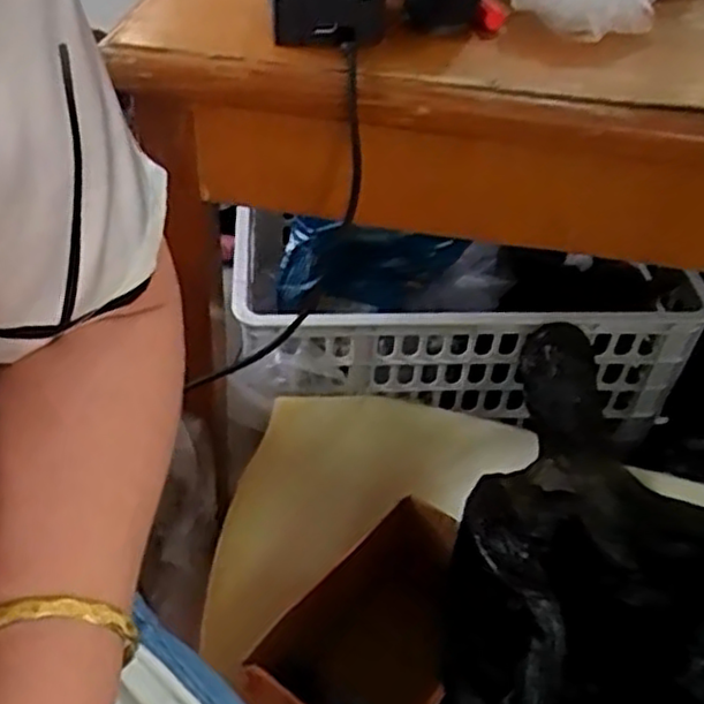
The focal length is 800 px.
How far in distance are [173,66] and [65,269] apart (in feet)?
0.930

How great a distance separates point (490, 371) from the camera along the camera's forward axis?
0.865 metres

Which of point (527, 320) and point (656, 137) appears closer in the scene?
point (656, 137)

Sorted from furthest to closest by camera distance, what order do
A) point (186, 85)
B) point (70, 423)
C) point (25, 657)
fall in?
point (186, 85), point (70, 423), point (25, 657)

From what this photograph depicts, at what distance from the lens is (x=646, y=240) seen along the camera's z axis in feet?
1.740

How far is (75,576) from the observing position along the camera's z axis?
276 millimetres

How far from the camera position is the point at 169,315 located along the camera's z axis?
0.360 m

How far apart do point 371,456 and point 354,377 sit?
0.306 ft

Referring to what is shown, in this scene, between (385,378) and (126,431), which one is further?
(385,378)

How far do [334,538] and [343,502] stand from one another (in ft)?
0.139

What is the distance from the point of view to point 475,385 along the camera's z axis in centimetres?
88.1

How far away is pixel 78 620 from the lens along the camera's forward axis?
0.888ft

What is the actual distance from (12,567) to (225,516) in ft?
1.906

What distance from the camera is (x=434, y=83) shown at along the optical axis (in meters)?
0.490

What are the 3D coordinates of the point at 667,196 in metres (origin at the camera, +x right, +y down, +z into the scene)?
(0.193, -0.096, 0.500)

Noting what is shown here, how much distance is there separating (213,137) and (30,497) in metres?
0.331

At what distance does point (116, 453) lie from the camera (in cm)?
30.7

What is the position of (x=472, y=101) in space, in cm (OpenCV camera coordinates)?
(7.3, -15.2, 48.7)

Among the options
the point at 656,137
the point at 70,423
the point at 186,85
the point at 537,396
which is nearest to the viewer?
the point at 70,423

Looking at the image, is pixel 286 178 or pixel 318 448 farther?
pixel 318 448

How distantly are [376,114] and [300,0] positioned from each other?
89 mm

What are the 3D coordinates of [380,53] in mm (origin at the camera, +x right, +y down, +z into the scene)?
(18, -185, 495)

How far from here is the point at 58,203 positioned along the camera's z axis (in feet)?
0.859
